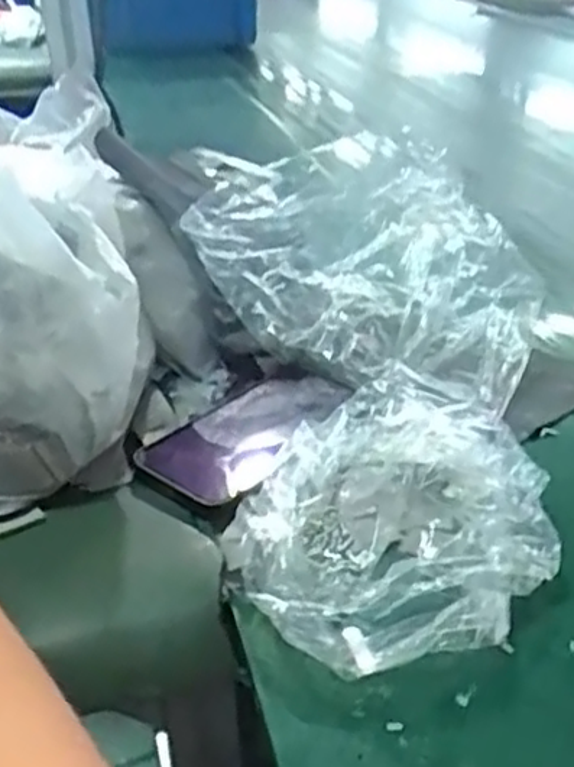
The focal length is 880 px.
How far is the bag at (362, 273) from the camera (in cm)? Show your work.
Endpoints: (206, 271), (535, 273)
Real size ~ 23.5 cm
Size in the image = sqrt((535 - 206)**2 + (273 - 271)**2) = 329 px
Distance = focal length * real size / size in the image = 880 * 23.5 / 329 = 62.9 cm
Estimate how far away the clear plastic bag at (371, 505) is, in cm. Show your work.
Endpoints: (490, 412), (302, 652)
Real size ~ 15.5 cm
Size in the image = sqrt((490 - 302)**2 + (652 - 412)**2) = 305 px
Distance = focal length * real size / size in the image = 880 * 15.5 / 305 = 44.7 cm
